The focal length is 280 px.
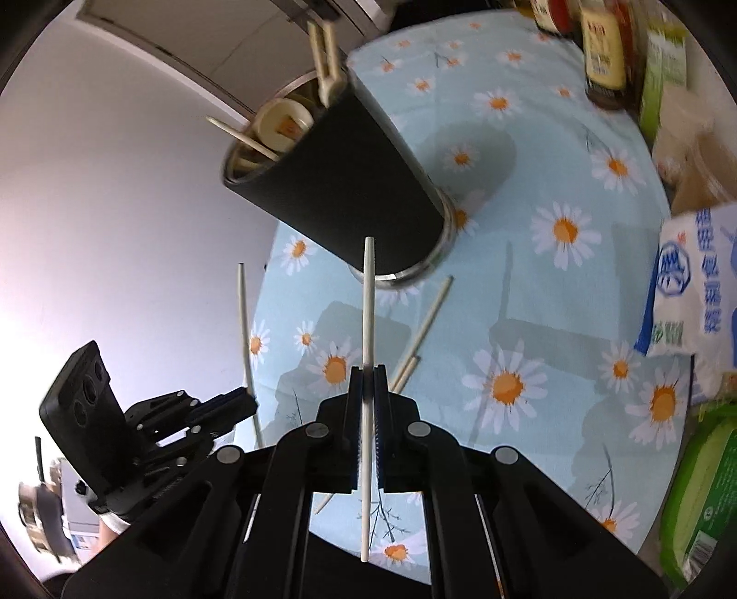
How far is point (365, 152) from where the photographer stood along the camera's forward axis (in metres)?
0.139

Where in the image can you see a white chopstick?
(368, 295)

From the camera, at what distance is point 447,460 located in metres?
0.063

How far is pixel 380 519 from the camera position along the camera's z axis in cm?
19.8

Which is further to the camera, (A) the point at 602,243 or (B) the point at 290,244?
(B) the point at 290,244

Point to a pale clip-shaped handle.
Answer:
[327, 60]

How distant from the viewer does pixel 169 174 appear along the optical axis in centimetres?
103.2

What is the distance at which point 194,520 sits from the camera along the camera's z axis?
0.045 metres

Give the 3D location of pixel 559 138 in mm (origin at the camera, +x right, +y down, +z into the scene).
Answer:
(193, -165, 194)

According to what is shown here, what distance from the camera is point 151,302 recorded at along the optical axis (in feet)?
3.415

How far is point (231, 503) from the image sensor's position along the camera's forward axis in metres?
0.050

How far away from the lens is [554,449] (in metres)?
0.148

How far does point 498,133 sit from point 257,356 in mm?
383

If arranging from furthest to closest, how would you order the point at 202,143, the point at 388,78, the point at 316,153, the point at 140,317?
the point at 202,143 → the point at 140,317 → the point at 388,78 → the point at 316,153

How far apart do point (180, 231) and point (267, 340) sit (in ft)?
3.942

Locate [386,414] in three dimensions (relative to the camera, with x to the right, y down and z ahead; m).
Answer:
(0.007, 0.035, 0.085)

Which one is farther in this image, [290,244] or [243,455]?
[290,244]

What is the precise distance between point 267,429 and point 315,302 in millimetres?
160

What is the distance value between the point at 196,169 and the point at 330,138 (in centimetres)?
148.7
